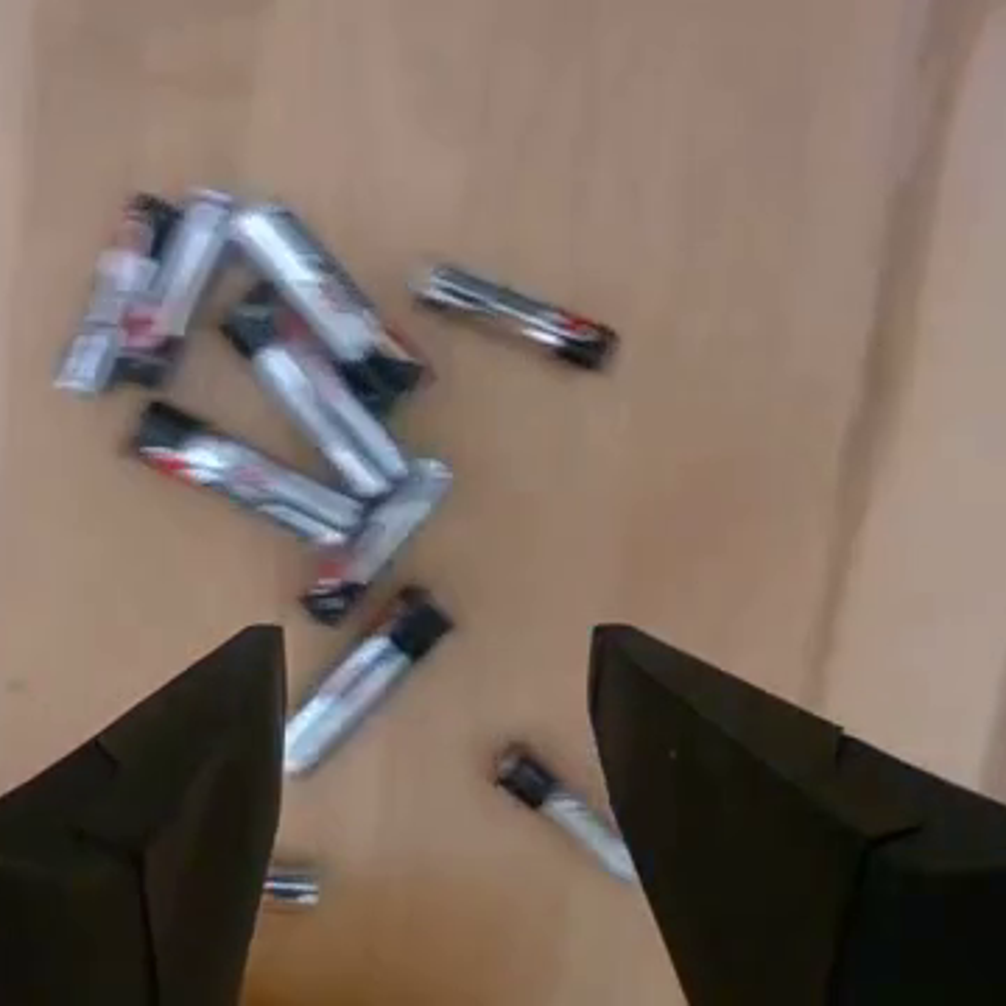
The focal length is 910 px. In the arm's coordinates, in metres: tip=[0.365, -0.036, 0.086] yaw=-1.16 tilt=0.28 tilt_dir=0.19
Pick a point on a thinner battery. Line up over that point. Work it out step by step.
Thinner battery: pixel (180, 445)
Spot straight below the gripper: (394, 570)
Error right in the image ≈ -0.045 m
Error up in the image ≈ 0.027 m
Image right, in the arm's axes = (cos(yaw), sin(yaw)) = (cos(-1.16), sin(-1.16)) = (0.399, -0.917)
Image up, in the arm's axes = (-sin(yaw), cos(yaw)) = (0.917, 0.399)
Move = error right × image right + error up × image up = -0.045 × (0.399, -0.917) + 0.027 × (0.917, 0.399) = (0.007, 0.052) m
Target = tip + move = (0.365, -0.036) + (0.007, 0.052) = (0.372, 0.016) m
Length of the move = √(0.007² + 0.052²) = 0.052 m
Lined up before the move (within 0.02 m)? 0.052 ≥ 0.02, so no
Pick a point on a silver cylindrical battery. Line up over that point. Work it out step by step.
Silver cylindrical battery: pixel (526, 781)
Spot straight below the gripper: (394, 570)
Error right in the image ≈ 0.029 m
Error up in the image ≈ -0.046 m
Image right, in the arm's axes = (cos(yaw), sin(yaw)) = (cos(-1.16), sin(-1.16)) = (0.399, -0.917)
Image up, in the arm's axes = (-sin(yaw), cos(yaw)) = (0.917, 0.399)
Move = error right × image right + error up × image up = 0.029 × (0.399, -0.917) + (-0.046) × (0.917, 0.399) = (-0.031, -0.045) m
Target = tip + move = (0.365, -0.036) + (-0.031, -0.045) = (0.334, -0.081) m
Length of the move = √((-0.031)² + (-0.045)²) = 0.055 m
Lined up before the move (within 0.02 m)? 0.055 ≥ 0.02, so no
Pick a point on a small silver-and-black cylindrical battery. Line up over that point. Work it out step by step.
Small silver-and-black cylindrical battery: pixel (292, 261)
Spot straight below the gripper: (394, 570)
Error right in the image ≈ -0.021 m
Error up in the image ≈ 0.064 m
Image right, in the arm's axes = (cos(yaw), sin(yaw)) = (cos(-1.16), sin(-1.16)) = (0.399, -0.917)
Image up, in the arm's axes = (-sin(yaw), cos(yaw)) = (0.917, 0.399)
Move = error right × image right + error up × image up = -0.021 × (0.399, -0.917) + 0.064 × (0.917, 0.399) = (0.050, 0.045) m
Target = tip + move = (0.365, -0.036) + (0.050, 0.045) = (0.415, 0.009) m
Length of the move = √(0.050² + 0.045²) = 0.067 m
Lined up before the move (within 0.02 m)? 0.067 ≥ 0.02, so no
